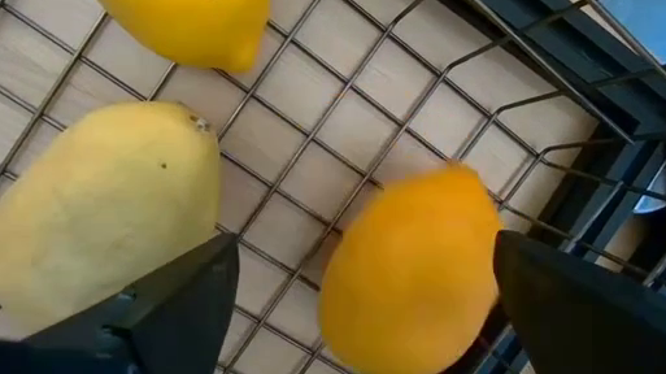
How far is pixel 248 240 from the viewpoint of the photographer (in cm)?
17.0

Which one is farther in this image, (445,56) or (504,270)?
(445,56)

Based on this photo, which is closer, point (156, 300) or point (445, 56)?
point (156, 300)

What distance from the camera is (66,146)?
10.9 centimetres

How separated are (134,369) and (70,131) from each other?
0.079m

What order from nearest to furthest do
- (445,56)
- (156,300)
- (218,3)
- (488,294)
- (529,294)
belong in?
(156,300) < (529,294) < (218,3) < (488,294) < (445,56)

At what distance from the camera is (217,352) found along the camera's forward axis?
0.093 meters

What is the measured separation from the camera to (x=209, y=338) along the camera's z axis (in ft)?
0.287

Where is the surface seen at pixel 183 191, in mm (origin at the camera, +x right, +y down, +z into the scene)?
(-41, 1, 115)

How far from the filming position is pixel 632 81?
165mm

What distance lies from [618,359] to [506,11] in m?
0.127

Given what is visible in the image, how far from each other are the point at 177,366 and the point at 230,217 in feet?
0.316

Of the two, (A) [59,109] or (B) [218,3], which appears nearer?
(B) [218,3]

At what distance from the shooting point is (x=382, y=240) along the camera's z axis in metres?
0.126

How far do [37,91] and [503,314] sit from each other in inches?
8.06

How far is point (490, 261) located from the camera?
0.438 ft

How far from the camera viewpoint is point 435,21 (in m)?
0.168

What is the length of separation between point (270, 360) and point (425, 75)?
0.445 feet

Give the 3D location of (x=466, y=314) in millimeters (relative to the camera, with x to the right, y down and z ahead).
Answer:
(41, 39, 132)

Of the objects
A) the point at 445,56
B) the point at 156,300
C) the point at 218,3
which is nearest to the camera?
the point at 156,300

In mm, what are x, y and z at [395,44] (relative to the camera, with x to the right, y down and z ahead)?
(25, -56, 167)

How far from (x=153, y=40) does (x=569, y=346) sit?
0.412 ft

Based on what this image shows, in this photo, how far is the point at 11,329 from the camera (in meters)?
0.158
